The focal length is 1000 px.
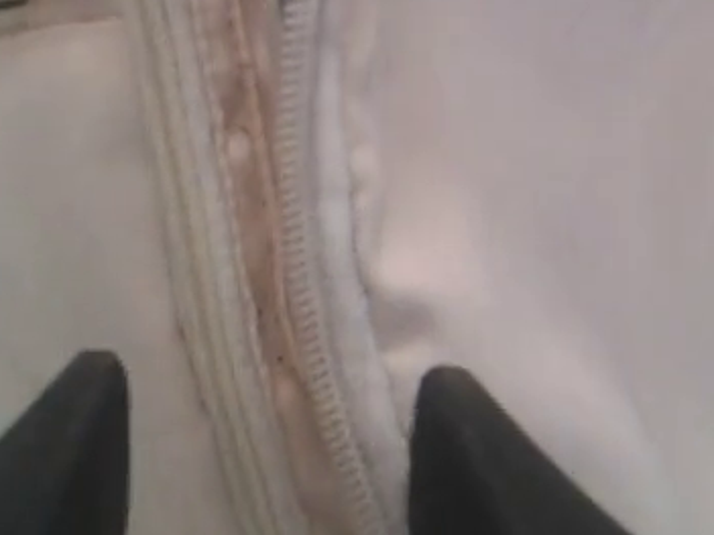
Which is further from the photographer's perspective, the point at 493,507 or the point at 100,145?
the point at 100,145

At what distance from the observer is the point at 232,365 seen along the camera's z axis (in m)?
0.180

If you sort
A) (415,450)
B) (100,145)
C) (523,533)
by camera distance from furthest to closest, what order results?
(100,145) → (415,450) → (523,533)

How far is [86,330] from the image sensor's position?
19.2cm

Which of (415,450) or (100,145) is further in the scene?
(100,145)

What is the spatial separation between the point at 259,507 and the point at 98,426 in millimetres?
102

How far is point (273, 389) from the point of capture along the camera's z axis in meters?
0.181

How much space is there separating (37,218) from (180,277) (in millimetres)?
32

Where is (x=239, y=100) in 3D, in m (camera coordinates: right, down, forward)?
(-0.019, -0.027, 0.160)

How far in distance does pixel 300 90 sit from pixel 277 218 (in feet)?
0.086

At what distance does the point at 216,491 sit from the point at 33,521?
0.391 ft

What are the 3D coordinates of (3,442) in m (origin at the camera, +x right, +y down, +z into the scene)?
(-0.033, 0.016, 0.093)

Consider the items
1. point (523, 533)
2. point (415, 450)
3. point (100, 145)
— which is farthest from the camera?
point (100, 145)

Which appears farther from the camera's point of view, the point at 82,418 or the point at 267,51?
the point at 267,51

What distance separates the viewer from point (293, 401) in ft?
0.592

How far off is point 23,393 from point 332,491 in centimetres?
6.9

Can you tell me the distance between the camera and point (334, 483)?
182 mm

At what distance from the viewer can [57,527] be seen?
0.276 ft

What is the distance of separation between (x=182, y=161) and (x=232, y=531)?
0.255 ft

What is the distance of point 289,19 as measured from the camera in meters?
0.143

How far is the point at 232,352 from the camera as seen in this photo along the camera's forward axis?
0.587 feet

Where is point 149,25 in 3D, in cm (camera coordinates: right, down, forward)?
(-3.4, -3.9, 15.8)

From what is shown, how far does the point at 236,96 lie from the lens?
16.0cm
